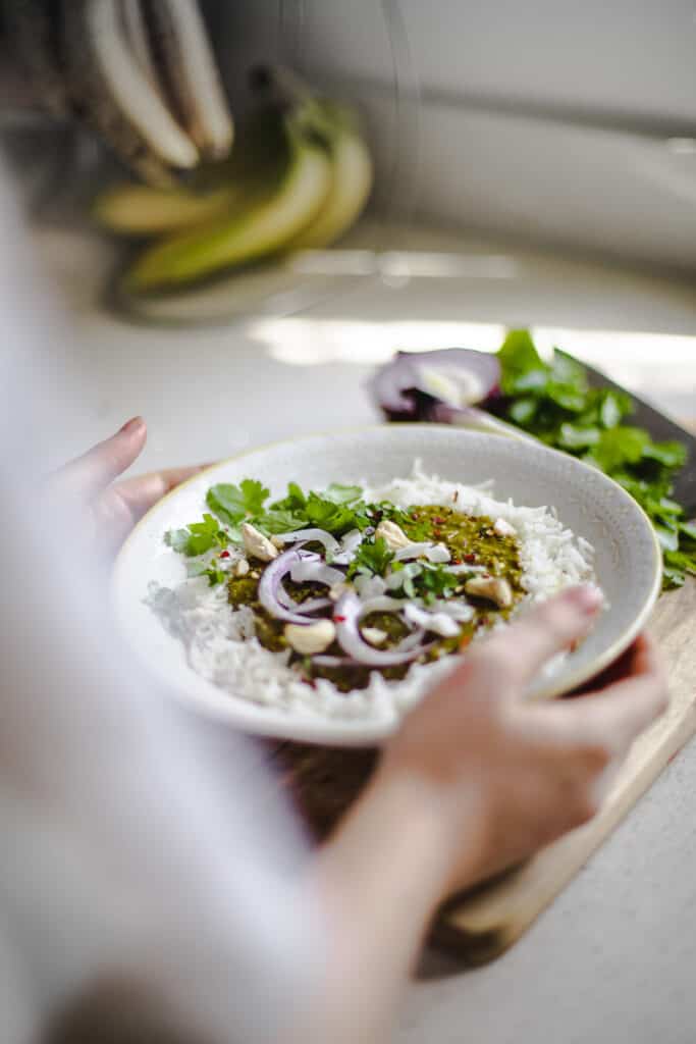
Operator: The sliced red onion at x=434, y=381 — depth? (Unit: centimeters)
Robot: About 73.1 centimeters
Operator: Can u tell how long the sliced red onion at x=434, y=381 is
(Unit: centimeters)
Robot: About 6.5 centimeters
Operator: Guess how far the banana bunch at x=251, y=192 is from the lens. (Unit: centimeters)
Robot: About 103.9 centimeters
Operator: Give me the range from the camera to the red onion ring at x=358, y=643. (Unit: centimeters)
Robot: About 53.1 centimeters
Operator: how far between the red onion ring at x=358, y=643 and the sliced red onion at x=434, y=381
(Unit: centimeters)
Robot: About 23.2 centimeters
